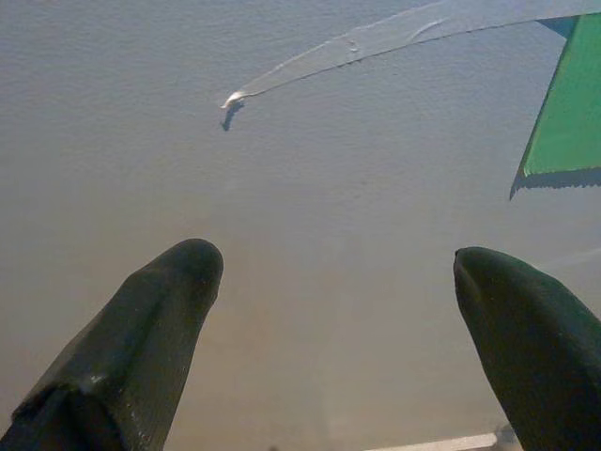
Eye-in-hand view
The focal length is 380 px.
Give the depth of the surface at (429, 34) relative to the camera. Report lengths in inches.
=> 7.9 inches
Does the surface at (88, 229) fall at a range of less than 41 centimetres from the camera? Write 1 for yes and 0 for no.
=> 1
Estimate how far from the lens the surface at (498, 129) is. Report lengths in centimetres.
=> 24.3 centimetres
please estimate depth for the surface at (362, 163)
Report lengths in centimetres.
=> 25.1 centimetres
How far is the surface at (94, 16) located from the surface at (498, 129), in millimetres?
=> 234 millimetres
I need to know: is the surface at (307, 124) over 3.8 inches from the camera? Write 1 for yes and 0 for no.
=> 1
